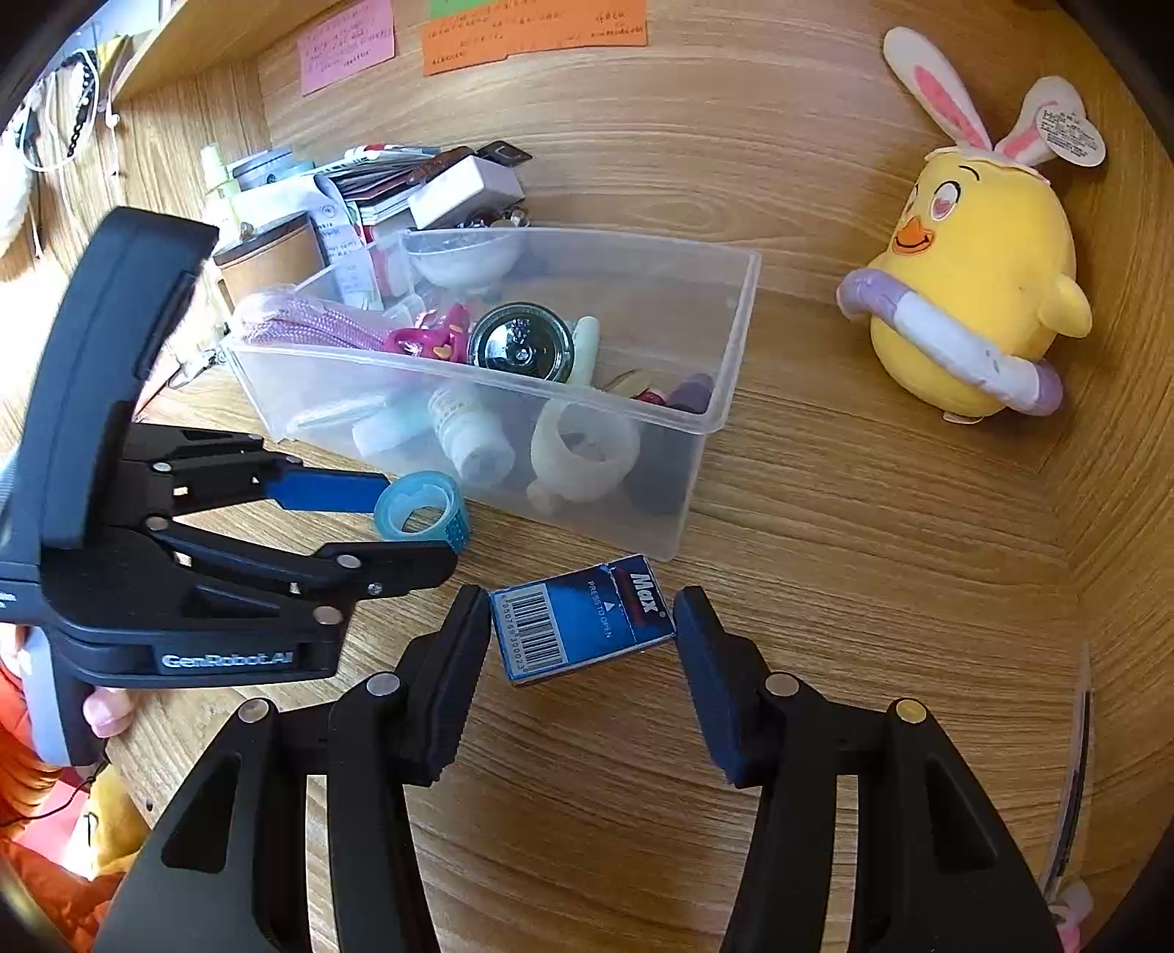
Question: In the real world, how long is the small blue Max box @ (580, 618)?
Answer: 4.6 centimetres.

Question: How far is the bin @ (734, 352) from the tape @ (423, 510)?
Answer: About 14.5 centimetres apart.

